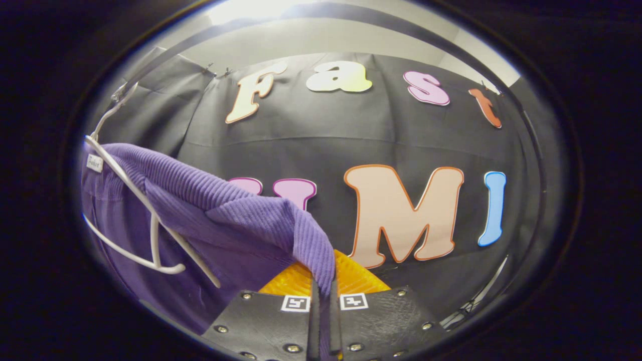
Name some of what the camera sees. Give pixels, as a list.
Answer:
- hanger (156, 244)

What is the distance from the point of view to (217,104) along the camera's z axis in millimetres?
548

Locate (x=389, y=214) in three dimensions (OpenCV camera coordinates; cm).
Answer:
(15.4, 7.7, 33.9)

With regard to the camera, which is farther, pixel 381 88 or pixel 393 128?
pixel 381 88

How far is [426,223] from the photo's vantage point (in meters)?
0.331

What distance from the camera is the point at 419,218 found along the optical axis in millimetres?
333

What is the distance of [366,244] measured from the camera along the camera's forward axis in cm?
34.5

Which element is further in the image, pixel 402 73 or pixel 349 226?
pixel 402 73

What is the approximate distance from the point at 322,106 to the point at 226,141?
1.175ft

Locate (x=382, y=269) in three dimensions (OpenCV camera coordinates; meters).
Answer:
(0.156, 0.253, 0.342)

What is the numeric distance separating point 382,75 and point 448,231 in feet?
2.218

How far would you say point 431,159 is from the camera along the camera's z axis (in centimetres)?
36.0

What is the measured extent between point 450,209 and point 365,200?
0.251m

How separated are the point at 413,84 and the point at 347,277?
743 mm

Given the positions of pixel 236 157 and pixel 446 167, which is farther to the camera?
pixel 236 157

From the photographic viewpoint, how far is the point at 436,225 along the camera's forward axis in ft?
1.072

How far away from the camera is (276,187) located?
40.7cm

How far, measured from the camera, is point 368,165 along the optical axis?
0.345 meters
